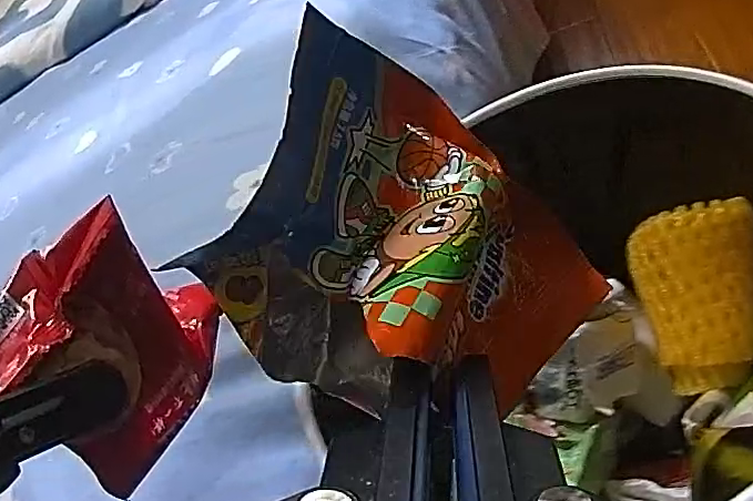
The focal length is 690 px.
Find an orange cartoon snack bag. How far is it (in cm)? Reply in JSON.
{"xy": [383, 237], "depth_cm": 12.5}
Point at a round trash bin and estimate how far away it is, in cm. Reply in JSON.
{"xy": [617, 147], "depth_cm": 27.7}
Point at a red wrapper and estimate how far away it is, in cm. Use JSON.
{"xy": [74, 303], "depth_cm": 15.3}
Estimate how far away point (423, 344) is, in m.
0.112
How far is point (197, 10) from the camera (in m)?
0.841
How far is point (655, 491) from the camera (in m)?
0.251
